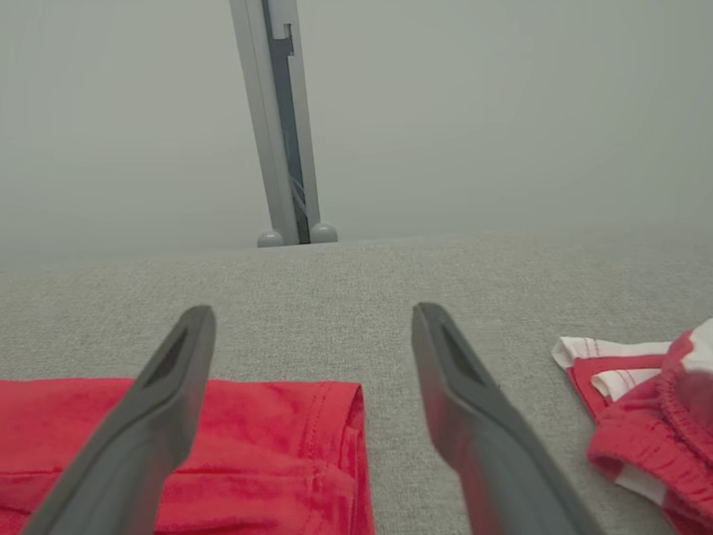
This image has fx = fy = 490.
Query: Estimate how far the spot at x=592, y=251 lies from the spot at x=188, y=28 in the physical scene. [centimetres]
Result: 49.7
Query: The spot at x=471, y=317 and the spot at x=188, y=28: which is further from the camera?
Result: spot at x=188, y=28
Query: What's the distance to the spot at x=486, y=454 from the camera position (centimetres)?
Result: 7.4
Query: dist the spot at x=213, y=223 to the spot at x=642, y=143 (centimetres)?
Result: 57.4
